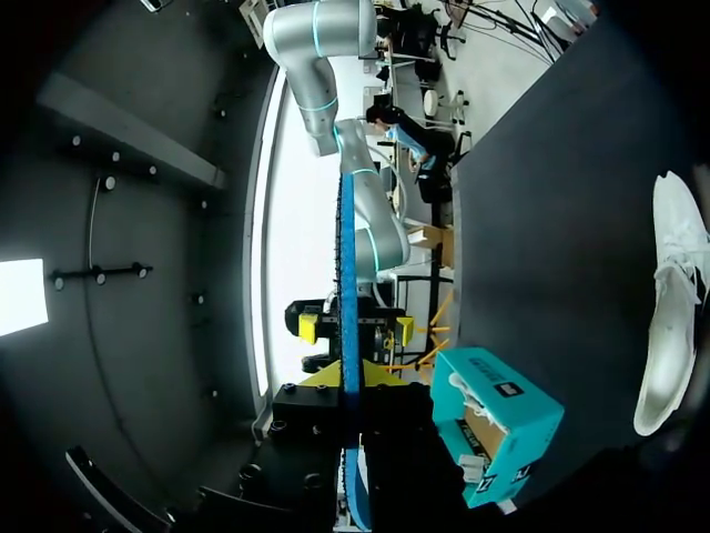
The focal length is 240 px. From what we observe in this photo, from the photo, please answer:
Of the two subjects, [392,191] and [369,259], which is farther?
[392,191]

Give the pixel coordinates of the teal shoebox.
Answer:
[494,428]

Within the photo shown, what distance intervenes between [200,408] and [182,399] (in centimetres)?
45.5

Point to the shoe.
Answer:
(672, 311)

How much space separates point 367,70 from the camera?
9.664 feet

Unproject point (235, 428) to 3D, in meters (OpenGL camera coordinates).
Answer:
(-1.968, -2.616, -2.935)

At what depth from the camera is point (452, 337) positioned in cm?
88.2

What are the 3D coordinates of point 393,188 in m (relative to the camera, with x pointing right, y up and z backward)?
(0.512, 1.065, -2.813)

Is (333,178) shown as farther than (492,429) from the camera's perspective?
Yes

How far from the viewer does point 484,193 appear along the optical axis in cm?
63.2

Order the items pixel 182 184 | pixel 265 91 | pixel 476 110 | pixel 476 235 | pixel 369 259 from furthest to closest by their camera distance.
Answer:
pixel 265 91 > pixel 182 184 > pixel 476 110 > pixel 476 235 > pixel 369 259

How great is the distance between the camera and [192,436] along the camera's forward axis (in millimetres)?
2020

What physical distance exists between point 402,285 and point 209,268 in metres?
2.778

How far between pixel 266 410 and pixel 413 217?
377.8 centimetres

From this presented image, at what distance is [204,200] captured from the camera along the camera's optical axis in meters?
2.715

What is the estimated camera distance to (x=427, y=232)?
2435 millimetres

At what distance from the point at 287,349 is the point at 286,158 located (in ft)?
9.580

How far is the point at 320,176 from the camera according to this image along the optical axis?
317.0 cm

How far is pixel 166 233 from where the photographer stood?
200.9cm
